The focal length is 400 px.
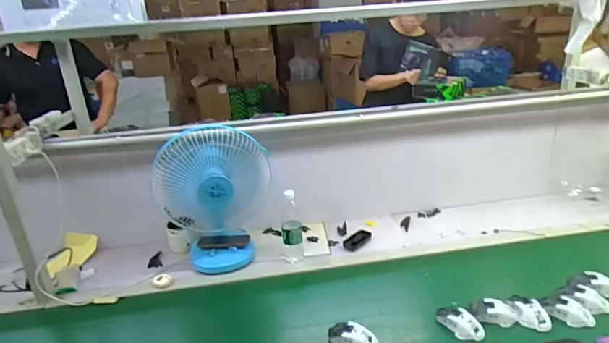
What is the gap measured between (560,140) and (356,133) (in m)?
0.782

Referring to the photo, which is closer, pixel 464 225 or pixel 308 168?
pixel 464 225

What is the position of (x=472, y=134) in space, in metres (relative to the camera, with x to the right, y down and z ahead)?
(0.667, -0.145, 1.605)

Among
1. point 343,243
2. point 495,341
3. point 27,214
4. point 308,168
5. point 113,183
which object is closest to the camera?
point 495,341

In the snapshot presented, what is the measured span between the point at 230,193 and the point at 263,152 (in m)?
0.152

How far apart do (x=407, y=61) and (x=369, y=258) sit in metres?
1.199

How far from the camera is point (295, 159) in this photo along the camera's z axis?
5.285 feet

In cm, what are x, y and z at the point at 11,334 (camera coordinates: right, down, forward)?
(-78.5, 43.6, 108.3)

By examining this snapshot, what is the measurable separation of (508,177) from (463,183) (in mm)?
178

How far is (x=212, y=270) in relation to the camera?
1264mm

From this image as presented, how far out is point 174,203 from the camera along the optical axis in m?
1.217

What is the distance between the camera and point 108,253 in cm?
134.1

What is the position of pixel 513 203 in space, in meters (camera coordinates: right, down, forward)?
(0.800, 0.123, 1.546)

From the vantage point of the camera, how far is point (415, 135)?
162.7 centimetres

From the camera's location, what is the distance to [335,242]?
1.348 m

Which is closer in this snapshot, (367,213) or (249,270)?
(249,270)

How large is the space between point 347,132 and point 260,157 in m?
0.551

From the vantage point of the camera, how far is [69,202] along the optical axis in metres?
1.273

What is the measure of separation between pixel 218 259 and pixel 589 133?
4.743 ft

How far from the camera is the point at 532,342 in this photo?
902 millimetres

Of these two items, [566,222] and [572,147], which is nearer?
[566,222]

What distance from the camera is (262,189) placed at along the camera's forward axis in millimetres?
1238

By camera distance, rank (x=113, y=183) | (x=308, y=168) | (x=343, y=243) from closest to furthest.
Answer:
(x=343, y=243), (x=113, y=183), (x=308, y=168)
